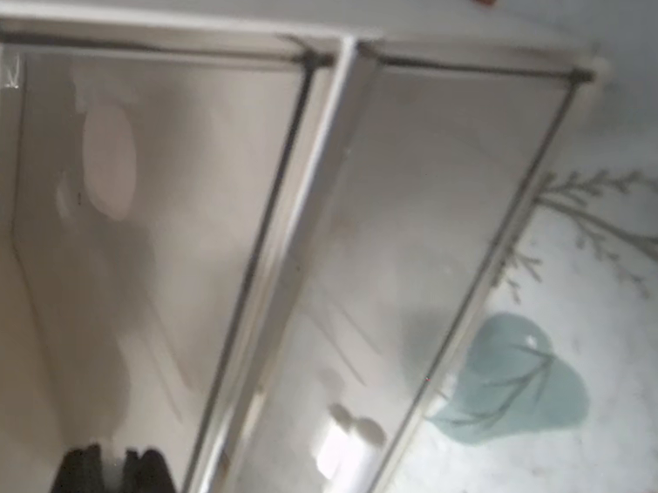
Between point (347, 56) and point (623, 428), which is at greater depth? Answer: point (623, 428)
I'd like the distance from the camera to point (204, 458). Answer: about 107 mm
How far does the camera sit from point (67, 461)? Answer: about 86 mm
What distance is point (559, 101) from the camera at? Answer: about 108 mm
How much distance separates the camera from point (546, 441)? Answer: about 127 mm
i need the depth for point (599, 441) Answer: about 120 mm
